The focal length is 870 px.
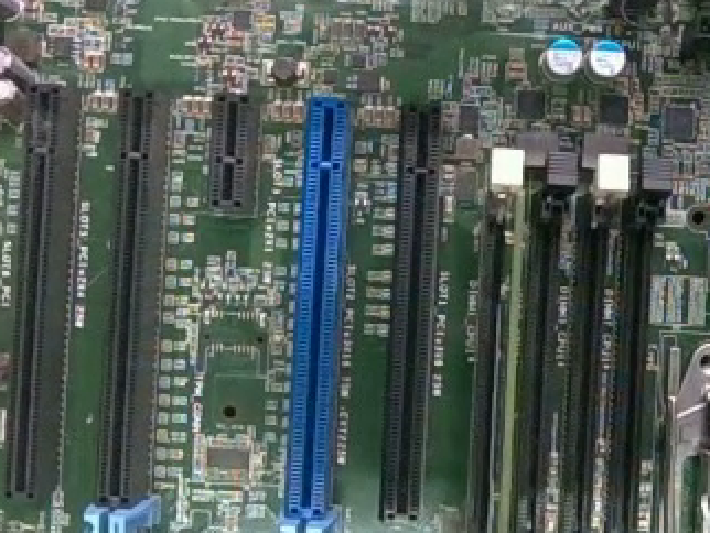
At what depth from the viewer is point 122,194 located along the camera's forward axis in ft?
0.653

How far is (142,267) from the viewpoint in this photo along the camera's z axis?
0.653ft

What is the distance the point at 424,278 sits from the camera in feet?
0.629

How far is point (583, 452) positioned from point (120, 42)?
138 millimetres

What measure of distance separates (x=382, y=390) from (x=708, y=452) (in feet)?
0.238

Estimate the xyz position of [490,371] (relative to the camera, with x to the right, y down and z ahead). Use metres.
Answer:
(0.030, 0.023, 0.191)

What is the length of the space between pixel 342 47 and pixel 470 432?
91mm

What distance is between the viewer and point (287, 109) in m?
0.197

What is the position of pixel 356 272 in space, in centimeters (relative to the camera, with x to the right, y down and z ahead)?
(0.1, 0.1, 19.5)

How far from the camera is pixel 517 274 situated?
181mm

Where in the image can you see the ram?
[510,450]

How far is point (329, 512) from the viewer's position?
189 millimetres

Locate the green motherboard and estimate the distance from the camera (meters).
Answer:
(188, 12), 0.200 meters

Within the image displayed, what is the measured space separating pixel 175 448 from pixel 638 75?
0.133 meters

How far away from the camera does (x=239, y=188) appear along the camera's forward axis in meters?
0.196

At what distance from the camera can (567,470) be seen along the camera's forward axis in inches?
7.41
